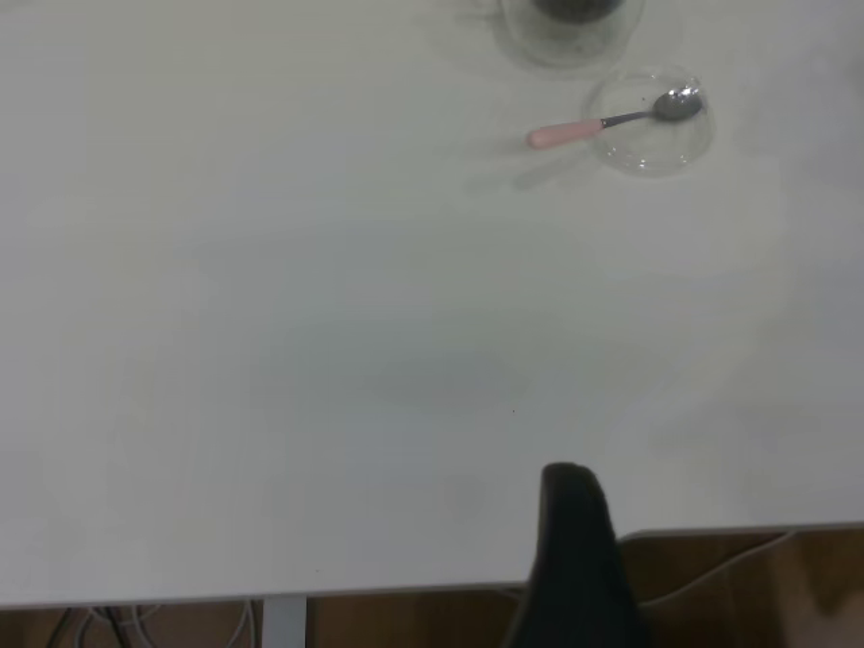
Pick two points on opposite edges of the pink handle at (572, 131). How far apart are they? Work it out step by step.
Actual size ≈ 5.5 cm
Edges: (527, 141), (602, 126)
Size in pixels = √((602 − 527)² + (141 − 126)²) = 76 px
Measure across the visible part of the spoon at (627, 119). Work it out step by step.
Actual size ≈ 12.7 cm
Edges: (533, 147), (700, 98)
Size in pixels = √((700 − 533)² + (147 − 98)²) = 174 px
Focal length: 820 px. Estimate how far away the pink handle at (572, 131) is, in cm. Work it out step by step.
Depth = focal length × actual size ÷ size in pixels = 820 × 5.5 ÷ 76 = 59.3 cm
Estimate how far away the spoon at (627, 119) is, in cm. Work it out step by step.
Depth = focal length × actual size ÷ size in pixels = 820 × 12.7 ÷ 174 = 59.9 cm
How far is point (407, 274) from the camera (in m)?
0.531
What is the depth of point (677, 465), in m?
0.479
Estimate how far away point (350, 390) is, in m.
0.498
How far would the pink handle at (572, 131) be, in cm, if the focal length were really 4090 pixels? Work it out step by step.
Depth = focal length × actual size ÷ size in pixels = 4090 × 5.5 ÷ 76 = 296.0 cm
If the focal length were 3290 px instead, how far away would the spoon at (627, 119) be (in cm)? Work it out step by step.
Depth = focal length × actual size ÷ size in pixels = 3290 × 12.7 ÷ 174 = 240.1 cm
